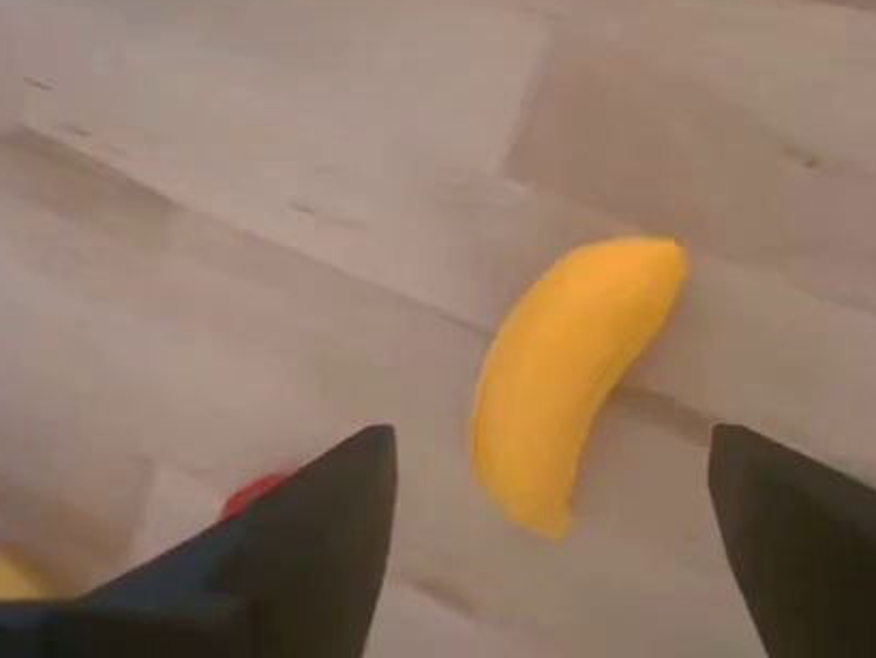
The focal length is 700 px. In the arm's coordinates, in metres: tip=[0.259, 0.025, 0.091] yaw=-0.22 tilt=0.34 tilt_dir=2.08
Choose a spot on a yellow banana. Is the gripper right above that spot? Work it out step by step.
Yellow banana: at (585, 316)
Where the gripper would land: (605, 365)
Offset right in the image: about -0.006 m
Offset up in the image: about 0.013 m
Image right, in the arm's axes = (cos(yaw), sin(yaw)) = (cos(-0.22), sin(-0.22)) = (0.976, -0.218)
Image up, in the arm's axes = (-sin(yaw), cos(yaw)) = (0.218, 0.976)
Move = offset right * image right + offset up * image up = -0.006 * (0.976, -0.218) + 0.013 * (0.218, 0.976) = (-0.003, 0.014) m
New position = tip + move = (0.259, 0.025) + (-0.003, 0.014) = (0.256, 0.039) m
Distance to move = sqrt((-0.003)^2 + 0.014^2) = 0.014 m
Lined up (within 0.02 m)? 0.014 < 0.02, so yes
